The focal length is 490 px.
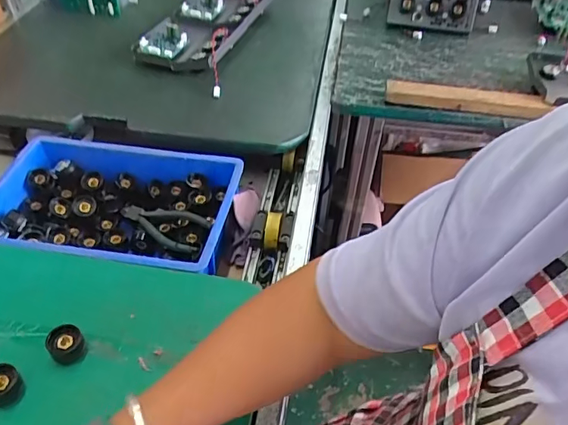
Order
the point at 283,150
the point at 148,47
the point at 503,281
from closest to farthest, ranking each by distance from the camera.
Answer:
the point at 503,281
the point at 283,150
the point at 148,47

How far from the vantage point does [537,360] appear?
220mm

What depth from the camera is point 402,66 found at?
33.29 inches

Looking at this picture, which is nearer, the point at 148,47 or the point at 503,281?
the point at 503,281

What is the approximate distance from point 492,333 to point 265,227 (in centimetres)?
38.1

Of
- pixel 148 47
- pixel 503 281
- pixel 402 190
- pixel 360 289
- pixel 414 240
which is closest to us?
pixel 503 281

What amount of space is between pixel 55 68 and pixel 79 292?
0.487 meters

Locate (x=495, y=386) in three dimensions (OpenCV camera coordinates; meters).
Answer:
(0.103, 0.085, 0.239)

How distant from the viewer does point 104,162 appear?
2.182 feet

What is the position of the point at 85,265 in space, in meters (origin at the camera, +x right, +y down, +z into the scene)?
(-0.211, 0.057, 0.507)

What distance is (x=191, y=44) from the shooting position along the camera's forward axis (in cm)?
81.2

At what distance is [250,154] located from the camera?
0.717m

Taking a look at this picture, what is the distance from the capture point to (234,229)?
2.045 feet

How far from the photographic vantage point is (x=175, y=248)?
589 millimetres

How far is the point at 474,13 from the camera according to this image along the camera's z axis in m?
0.938

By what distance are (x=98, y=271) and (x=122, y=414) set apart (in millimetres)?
219

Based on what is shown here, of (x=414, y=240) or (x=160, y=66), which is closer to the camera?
(x=414, y=240)

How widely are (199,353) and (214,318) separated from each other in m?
0.129

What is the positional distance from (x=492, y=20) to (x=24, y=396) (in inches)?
39.45

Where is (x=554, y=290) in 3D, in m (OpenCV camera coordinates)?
(0.121, 0.035, 0.221)

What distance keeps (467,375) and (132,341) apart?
30.9cm

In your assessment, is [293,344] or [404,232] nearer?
[404,232]

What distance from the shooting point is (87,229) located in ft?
2.057
